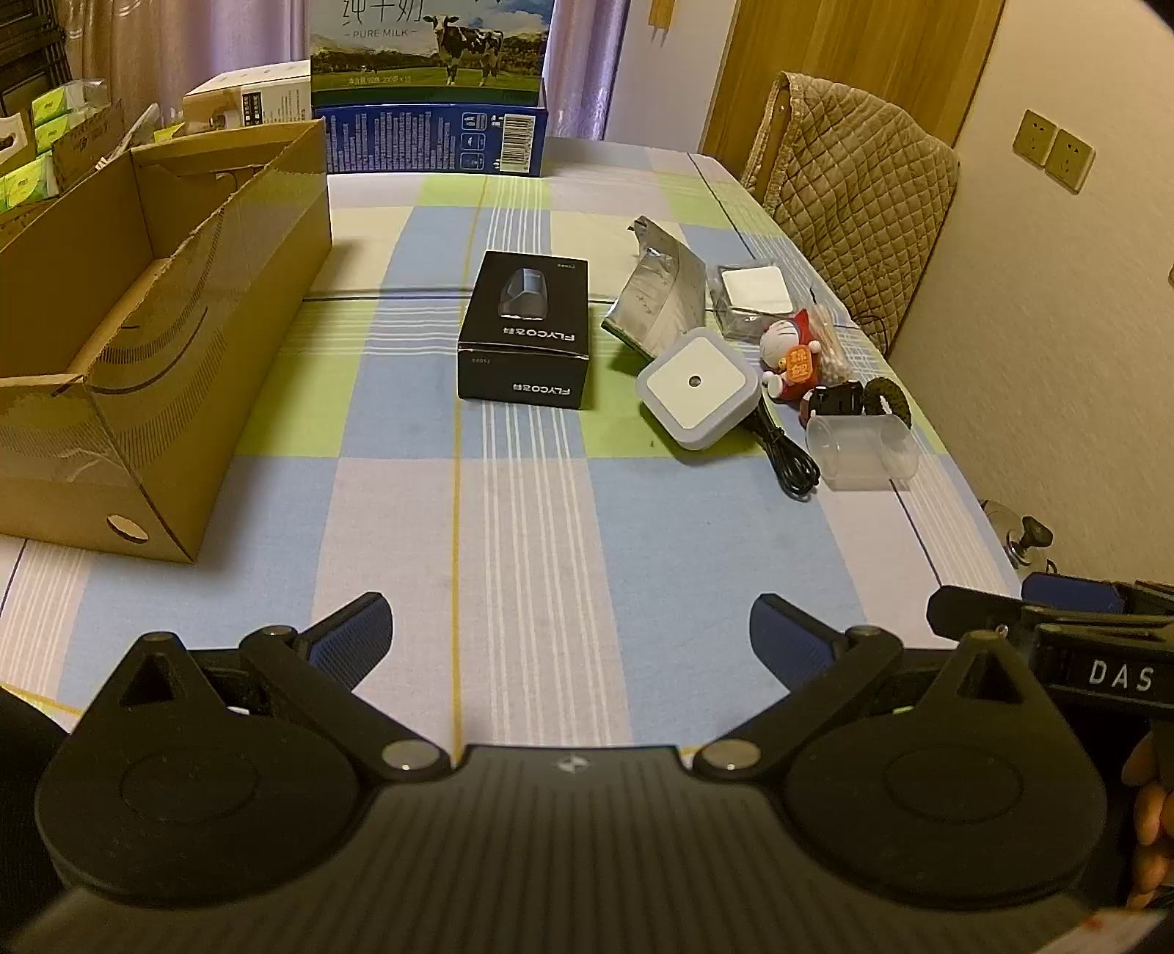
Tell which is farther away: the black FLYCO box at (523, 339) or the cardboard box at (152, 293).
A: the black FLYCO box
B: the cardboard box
A
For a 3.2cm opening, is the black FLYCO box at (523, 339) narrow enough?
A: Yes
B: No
B
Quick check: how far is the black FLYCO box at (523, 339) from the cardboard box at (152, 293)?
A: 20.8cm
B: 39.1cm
A
